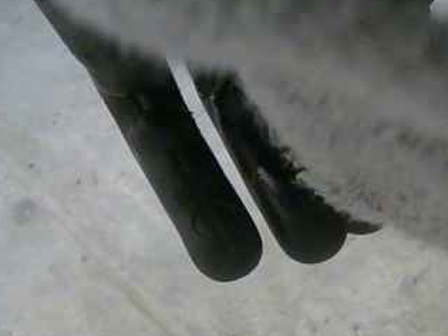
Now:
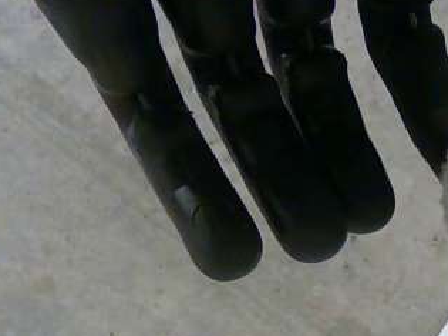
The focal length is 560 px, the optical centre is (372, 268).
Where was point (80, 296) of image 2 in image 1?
out of view
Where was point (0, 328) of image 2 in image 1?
out of view
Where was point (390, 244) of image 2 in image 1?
out of view
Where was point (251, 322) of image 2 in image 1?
out of view
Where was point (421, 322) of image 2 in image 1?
out of view
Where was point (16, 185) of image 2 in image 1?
out of view
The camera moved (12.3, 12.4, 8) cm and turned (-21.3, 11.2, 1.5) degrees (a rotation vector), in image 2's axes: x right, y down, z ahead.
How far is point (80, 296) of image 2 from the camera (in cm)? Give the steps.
Match in image 1: out of view, so can't triangulate
Estimated depth ≈ 61.4 cm
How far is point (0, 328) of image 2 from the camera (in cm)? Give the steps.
Match in image 1: out of view, so can't triangulate
Estimated depth ≈ 58.3 cm
